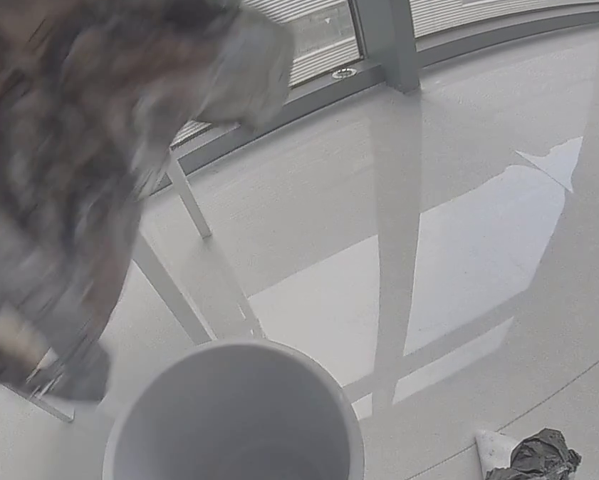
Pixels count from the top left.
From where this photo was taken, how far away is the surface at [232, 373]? Roughly 35.4 centimetres
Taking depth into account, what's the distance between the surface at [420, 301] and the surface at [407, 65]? Roughly 73.5 centimetres
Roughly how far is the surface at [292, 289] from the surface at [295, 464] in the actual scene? Roughly 31.7 centimetres
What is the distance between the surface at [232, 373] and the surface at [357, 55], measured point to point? Roughly 110.5 centimetres
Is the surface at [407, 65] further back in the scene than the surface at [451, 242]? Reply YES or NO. YES
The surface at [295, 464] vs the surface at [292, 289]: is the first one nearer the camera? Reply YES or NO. YES
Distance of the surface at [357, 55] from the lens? Roughly 117.6 centimetres
